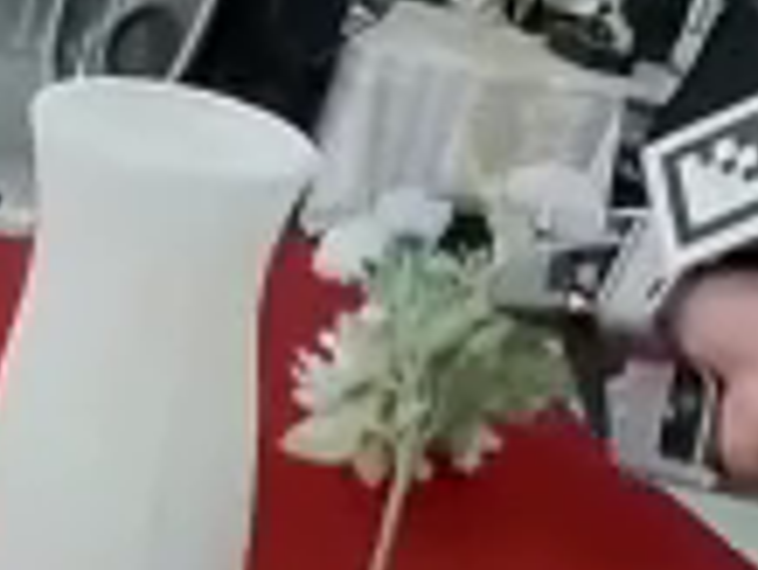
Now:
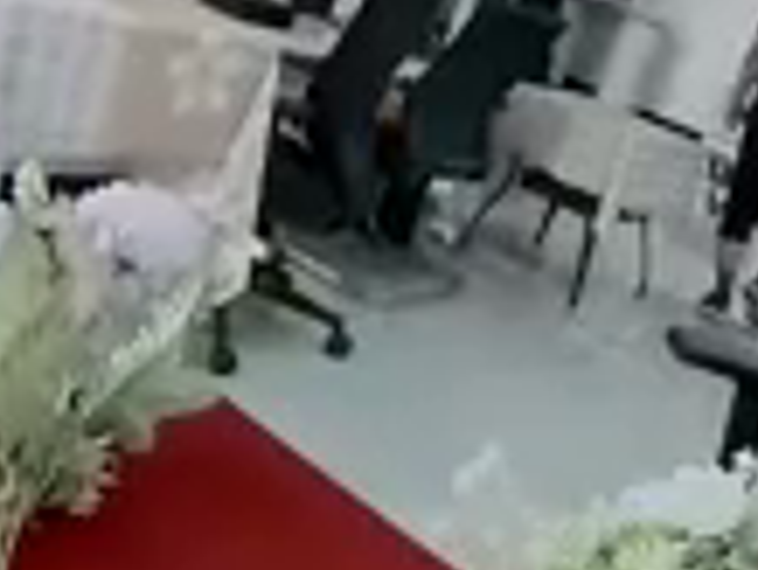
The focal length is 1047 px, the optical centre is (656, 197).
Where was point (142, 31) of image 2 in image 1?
[497, 79]
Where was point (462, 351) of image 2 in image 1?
out of view
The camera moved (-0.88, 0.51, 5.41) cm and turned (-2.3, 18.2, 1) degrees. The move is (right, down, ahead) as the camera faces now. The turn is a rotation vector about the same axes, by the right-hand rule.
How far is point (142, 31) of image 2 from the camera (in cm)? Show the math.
Same point in image 1: (497, 79)
Lens distortion: too large to triangulate
Estimated depth: about 181.4 cm
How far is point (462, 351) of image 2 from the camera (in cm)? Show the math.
Same point in image 1: out of view, so can't triangulate
Estimated depth: about 299.4 cm
